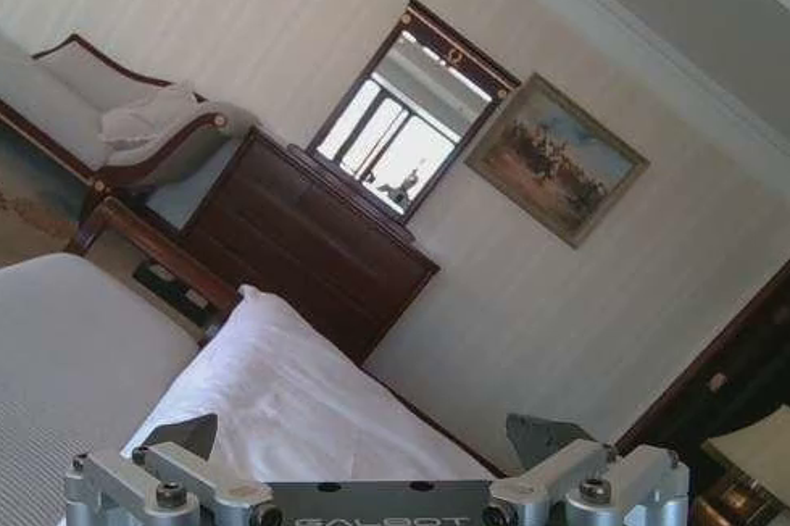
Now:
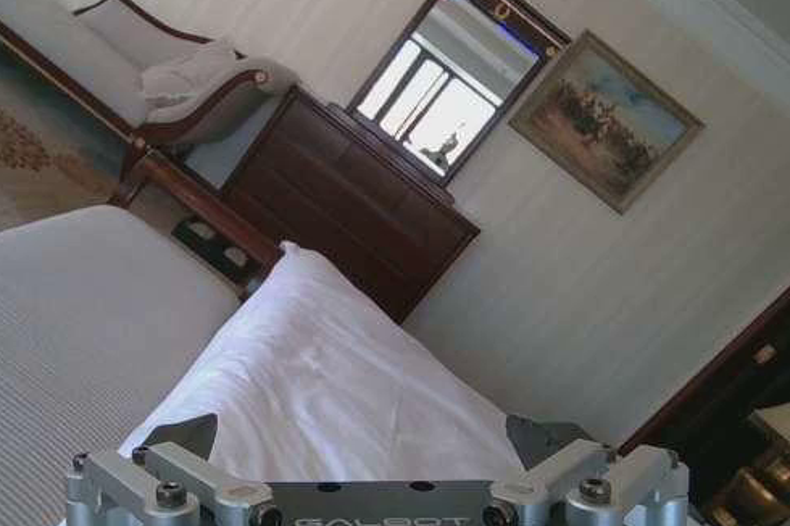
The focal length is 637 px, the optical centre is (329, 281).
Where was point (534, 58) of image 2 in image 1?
[487, 99]
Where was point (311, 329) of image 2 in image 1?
[269, 376]
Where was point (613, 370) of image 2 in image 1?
[574, 401]
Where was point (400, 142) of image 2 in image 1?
[360, 181]
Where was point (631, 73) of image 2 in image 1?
[579, 114]
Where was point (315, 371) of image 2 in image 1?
[271, 419]
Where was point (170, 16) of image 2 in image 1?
[130, 60]
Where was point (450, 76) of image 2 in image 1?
[409, 115]
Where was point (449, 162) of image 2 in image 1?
[409, 198]
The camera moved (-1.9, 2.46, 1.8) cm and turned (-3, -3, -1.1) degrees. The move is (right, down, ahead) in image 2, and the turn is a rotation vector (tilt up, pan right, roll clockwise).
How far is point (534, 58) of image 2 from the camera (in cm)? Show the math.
Match in image 1: (487, 99)
Lens distortion: small
Without the rotation = (487, 99) rotated by (3, 3, 1.1) degrees = (530, 63)
Parallax in y = 63 - 58 = 5 px, too small to triangulate
Estimated depth: about 334.1 cm
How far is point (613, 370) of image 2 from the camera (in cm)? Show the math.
Match in image 1: (574, 401)
Lens distortion: small
Without the rotation = (574, 401) rotated by (3, 3, 1.1) degrees = (609, 374)
Parallax in x = 609 - 613 = -4 px, too small to triangulate
Estimated depth: about 369.0 cm
